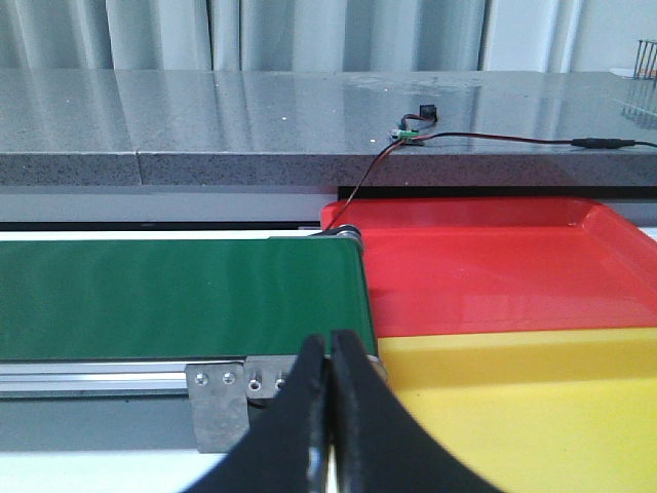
1. Is the gap between the fingertips and the green conveyor belt @ [176, 298] smaller than 50 centimetres?
yes
